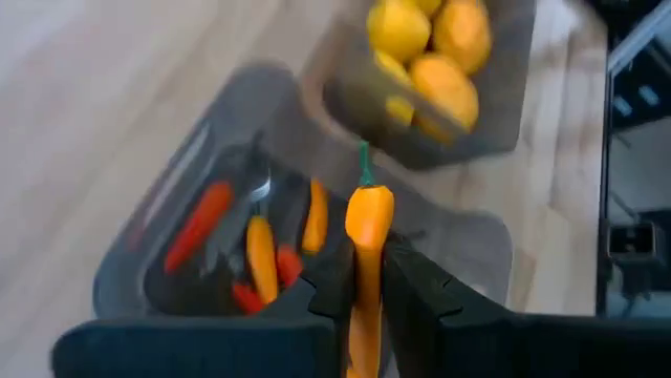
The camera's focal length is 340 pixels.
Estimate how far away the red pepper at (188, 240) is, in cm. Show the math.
Actual size ~ 6.6 cm
Edge pixels: (167, 273), (228, 182)
Size in pixels = sqrt((228 - 167)**2 + (273 - 182)**2) = 110 px
Distance from the camera = focal length * actual size / size in pixels = 340 * 6.6 / 110 = 20.4 cm
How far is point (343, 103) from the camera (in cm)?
27.3
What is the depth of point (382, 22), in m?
0.265
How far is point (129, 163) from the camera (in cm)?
20.2
